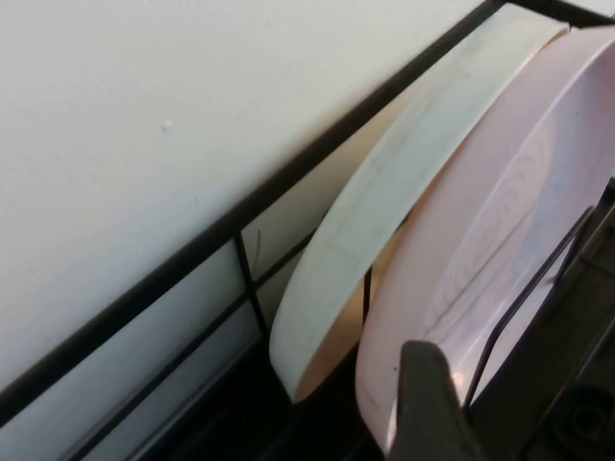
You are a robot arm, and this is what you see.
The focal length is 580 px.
Need depth of the spot at (429,355) from the camera. Use inches.
4.1 inches
Looking at this photo, what's the depth of the spot at (418,412), in inches?
3.4 inches
How far back from the lens is the spot at (409,358), in inches?
4.1 inches
The spot at (429,355) is how far from the spot at (418,412), in inches?
0.8 inches
